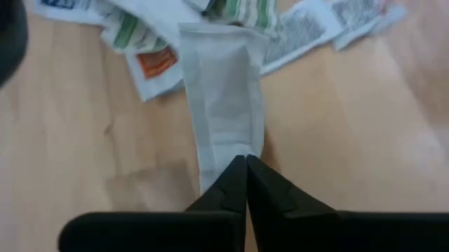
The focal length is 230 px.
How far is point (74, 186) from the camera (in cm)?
10.7
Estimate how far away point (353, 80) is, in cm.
12.9
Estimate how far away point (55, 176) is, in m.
0.11
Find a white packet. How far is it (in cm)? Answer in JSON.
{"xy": [236, 110], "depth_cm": 11.2}
